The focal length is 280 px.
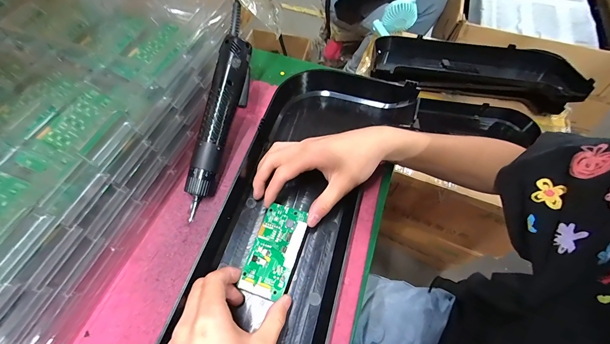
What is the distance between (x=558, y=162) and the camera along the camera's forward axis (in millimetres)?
284

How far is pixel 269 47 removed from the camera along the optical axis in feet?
5.077

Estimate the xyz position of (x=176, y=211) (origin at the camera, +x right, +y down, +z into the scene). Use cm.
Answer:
(-15.4, 4.7, 33.4)

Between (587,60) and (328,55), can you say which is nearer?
(587,60)

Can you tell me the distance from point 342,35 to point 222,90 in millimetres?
1218

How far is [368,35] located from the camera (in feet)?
3.777

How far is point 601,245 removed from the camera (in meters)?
0.242

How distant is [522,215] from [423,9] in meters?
1.164

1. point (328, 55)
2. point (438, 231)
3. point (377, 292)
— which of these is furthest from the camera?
point (328, 55)

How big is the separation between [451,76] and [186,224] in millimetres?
698

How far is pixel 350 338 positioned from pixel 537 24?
139.6 cm

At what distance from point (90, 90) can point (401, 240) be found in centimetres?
91.7

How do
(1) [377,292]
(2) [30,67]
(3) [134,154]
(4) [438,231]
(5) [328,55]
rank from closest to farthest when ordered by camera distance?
1. (3) [134,154]
2. (2) [30,67]
3. (1) [377,292]
4. (4) [438,231]
5. (5) [328,55]

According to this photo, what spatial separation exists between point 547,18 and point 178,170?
4.685 ft

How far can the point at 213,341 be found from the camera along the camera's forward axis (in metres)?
0.202

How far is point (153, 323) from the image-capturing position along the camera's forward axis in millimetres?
276

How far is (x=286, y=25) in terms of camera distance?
1.788 metres

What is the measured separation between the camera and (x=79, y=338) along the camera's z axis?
269mm

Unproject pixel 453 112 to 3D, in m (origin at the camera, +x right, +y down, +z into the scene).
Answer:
(0.391, -0.156, 0.737)

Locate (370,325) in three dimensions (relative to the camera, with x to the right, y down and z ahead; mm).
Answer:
(103, 242, 444)

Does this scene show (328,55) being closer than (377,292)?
No

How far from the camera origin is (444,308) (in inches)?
17.44

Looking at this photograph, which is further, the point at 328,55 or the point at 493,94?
the point at 328,55
